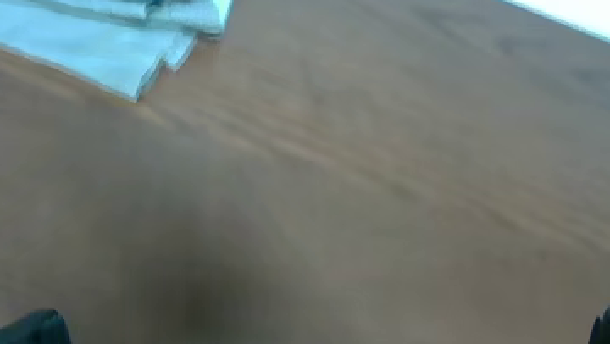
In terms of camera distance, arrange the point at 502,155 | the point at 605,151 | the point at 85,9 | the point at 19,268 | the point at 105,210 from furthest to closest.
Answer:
the point at 605,151 > the point at 502,155 > the point at 85,9 > the point at 105,210 > the point at 19,268

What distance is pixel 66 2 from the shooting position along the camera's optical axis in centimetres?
38.6

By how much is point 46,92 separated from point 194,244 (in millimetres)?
143

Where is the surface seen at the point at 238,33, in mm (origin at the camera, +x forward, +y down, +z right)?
(454, -115, -55)

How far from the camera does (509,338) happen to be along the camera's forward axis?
0.363m

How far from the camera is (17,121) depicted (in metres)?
0.344

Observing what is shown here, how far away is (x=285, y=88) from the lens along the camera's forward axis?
1.419 feet

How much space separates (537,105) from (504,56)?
0.225 feet

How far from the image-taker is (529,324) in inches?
14.74

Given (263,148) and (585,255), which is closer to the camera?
(263,148)

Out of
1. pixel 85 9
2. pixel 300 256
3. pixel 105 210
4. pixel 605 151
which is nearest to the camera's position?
pixel 105 210

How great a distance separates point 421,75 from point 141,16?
24.9 centimetres

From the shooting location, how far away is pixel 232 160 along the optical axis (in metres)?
0.378

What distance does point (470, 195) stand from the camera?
430 mm

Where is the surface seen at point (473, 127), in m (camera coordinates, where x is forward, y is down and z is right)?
(0.479, -0.039, 0.150)

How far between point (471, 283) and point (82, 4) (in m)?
0.334

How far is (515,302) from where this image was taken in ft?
1.252

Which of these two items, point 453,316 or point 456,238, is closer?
point 453,316

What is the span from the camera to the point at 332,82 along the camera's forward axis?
456 mm

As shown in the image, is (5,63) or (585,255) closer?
(5,63)

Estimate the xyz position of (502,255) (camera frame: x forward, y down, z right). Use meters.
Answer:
(0.404, 0.061, 0.147)

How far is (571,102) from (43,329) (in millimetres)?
572

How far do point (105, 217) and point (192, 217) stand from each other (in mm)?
49
